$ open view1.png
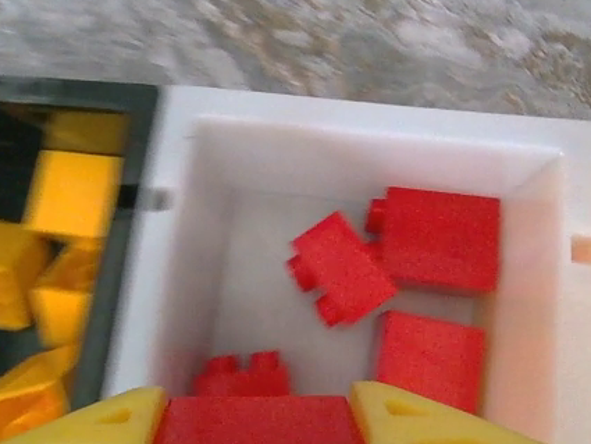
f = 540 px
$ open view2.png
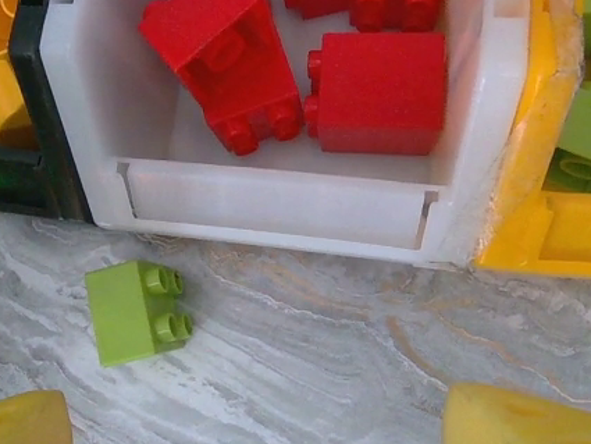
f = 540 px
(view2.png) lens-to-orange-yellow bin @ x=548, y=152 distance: 13.1 centimeters
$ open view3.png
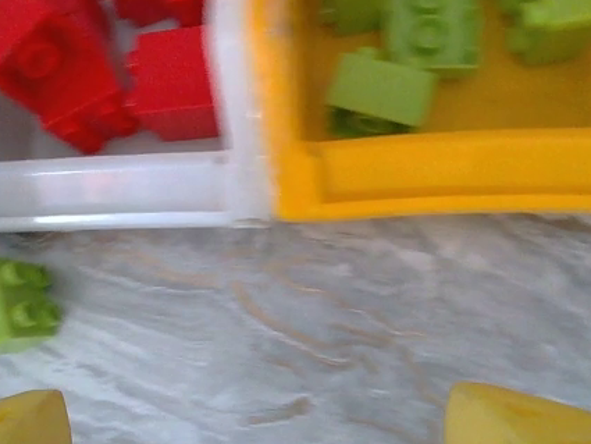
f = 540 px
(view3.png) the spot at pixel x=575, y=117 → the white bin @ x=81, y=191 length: 17.5 centimeters
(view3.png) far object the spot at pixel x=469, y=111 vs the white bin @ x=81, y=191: the spot at pixel x=469, y=111
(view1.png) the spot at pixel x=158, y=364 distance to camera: 14.4 centimeters
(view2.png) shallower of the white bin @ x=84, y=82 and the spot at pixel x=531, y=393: the white bin @ x=84, y=82
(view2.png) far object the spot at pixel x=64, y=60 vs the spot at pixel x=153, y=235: the spot at pixel x=153, y=235
